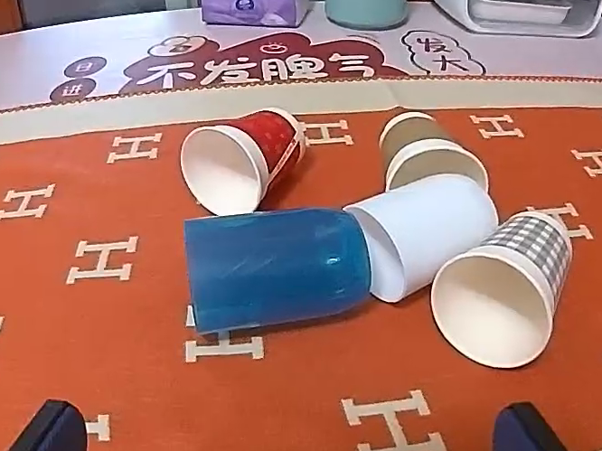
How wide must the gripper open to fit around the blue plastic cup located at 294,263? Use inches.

approx. 2.5 in

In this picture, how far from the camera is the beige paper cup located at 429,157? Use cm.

approx. 36.3 cm

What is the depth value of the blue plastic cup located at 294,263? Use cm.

approx. 30.9 cm

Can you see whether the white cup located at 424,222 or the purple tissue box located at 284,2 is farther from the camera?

the purple tissue box

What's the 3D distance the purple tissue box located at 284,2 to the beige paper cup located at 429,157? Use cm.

approx. 44.0 cm

